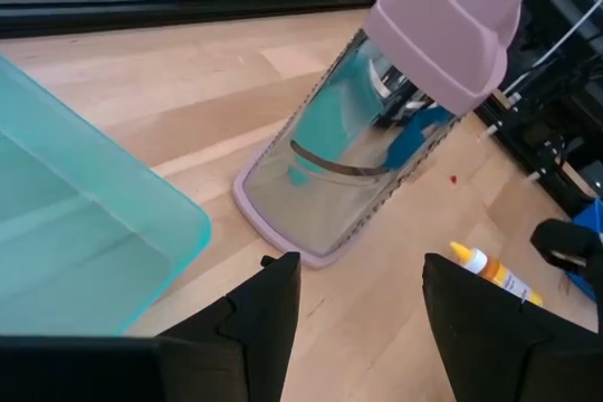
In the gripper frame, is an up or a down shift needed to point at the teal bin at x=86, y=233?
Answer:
Down
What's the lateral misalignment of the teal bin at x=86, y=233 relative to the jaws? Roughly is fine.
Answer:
Left 17 cm
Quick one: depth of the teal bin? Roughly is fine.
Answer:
24 cm
